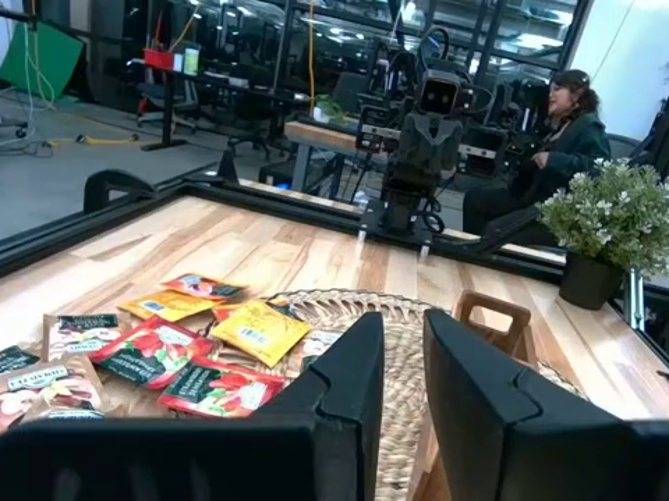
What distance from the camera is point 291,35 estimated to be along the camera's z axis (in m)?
3.923

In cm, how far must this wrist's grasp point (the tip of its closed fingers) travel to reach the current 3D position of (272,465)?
7.6

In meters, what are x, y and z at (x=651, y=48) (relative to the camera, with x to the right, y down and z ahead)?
(2.602, -1.666, 3.508)

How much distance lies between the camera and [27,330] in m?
0.365

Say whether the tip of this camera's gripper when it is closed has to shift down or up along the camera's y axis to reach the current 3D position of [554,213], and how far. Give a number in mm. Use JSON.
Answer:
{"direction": "up", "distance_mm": 76}

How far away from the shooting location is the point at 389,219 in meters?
0.764

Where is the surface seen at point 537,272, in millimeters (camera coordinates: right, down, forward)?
(345, 37, 742)

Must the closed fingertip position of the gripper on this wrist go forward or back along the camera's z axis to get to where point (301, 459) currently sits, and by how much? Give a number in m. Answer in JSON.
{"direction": "back", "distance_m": 0.073}

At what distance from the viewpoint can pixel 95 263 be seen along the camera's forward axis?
47.6 centimetres

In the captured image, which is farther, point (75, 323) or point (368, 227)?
point (368, 227)

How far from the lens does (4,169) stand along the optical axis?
2.877m

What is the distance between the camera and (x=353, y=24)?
3813 millimetres

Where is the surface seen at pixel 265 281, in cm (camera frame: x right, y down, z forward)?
(-7.8, 3.6, 52.3)

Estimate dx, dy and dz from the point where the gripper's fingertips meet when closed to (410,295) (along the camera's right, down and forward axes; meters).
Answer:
(0.080, 0.037, 0.461)

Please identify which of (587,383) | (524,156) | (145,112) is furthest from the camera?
(145,112)

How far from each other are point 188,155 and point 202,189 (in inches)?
137.71

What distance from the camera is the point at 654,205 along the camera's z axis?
1.837 ft

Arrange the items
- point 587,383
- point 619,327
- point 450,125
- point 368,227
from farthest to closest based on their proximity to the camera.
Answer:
1. point 368,227
2. point 619,327
3. point 450,125
4. point 587,383

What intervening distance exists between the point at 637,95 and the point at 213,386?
4.443m

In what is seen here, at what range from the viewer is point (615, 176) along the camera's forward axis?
594 millimetres

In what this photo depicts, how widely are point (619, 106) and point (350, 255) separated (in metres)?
4.057

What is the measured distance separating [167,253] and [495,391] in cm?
51.5

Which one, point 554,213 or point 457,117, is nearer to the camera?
point 457,117

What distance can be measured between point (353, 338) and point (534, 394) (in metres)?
0.036

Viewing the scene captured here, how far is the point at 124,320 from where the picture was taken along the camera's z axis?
384 millimetres

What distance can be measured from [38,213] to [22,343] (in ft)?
7.916

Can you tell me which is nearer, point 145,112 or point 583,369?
point 583,369
